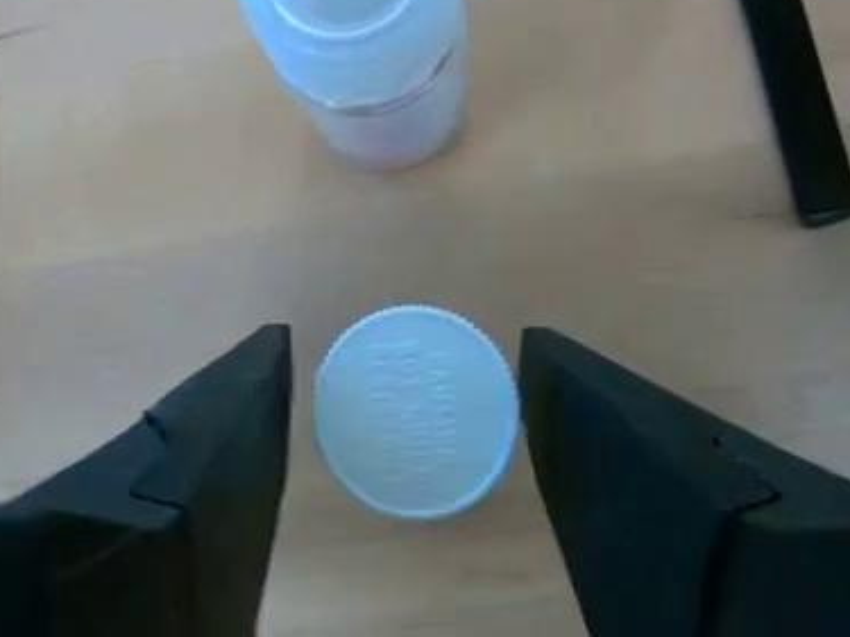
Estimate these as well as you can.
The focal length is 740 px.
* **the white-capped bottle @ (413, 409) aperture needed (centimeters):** 2.6
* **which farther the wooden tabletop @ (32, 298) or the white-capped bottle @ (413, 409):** wooden tabletop
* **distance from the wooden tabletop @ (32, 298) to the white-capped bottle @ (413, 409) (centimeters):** 11.8
